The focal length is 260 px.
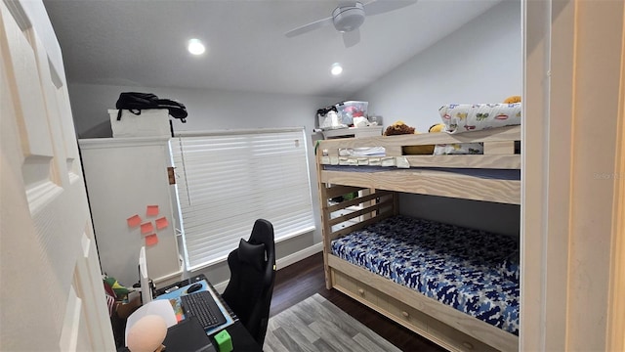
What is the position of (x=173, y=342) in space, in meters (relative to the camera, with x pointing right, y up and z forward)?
(-0.54, -0.65, 1.02)

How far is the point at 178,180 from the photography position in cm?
251

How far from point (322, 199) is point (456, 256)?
129 centimetres

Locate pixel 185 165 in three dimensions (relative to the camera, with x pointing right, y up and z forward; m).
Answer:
(-1.23, 0.10, 2.54)

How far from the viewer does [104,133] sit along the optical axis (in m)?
2.09

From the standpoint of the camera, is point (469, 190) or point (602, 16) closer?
point (602, 16)

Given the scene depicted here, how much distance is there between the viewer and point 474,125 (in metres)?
1.37

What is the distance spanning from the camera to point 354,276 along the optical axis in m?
2.40

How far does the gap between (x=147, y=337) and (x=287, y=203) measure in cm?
257

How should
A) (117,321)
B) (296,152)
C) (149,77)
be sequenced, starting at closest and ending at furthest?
1. (117,321)
2. (149,77)
3. (296,152)

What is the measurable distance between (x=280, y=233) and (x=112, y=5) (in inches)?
101

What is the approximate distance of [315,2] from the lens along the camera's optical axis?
174 centimetres

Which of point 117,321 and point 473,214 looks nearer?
point 117,321

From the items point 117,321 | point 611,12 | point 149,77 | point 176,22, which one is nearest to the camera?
point 611,12

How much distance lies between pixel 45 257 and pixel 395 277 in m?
2.13

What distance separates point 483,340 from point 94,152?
2.62m

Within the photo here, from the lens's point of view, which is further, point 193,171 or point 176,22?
point 193,171

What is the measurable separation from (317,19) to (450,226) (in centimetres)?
238

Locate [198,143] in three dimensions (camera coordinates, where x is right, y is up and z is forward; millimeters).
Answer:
(-1130, 325, 2602)

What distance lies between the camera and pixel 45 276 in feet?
0.80

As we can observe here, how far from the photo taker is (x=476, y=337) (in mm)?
1589

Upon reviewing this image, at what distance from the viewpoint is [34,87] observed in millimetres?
332

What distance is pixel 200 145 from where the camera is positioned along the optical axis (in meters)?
2.62
